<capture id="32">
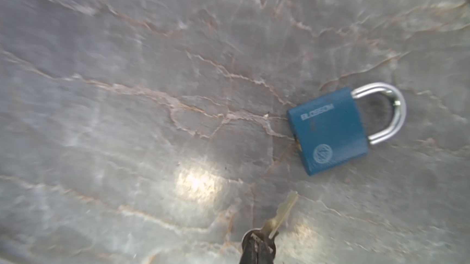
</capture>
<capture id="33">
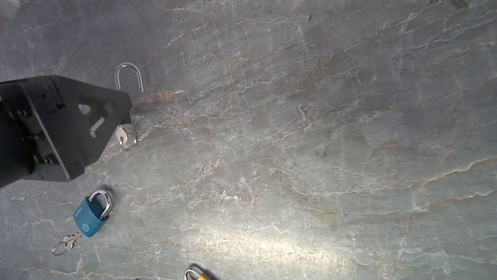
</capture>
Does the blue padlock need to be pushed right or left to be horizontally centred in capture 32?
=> left
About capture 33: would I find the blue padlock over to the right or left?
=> left
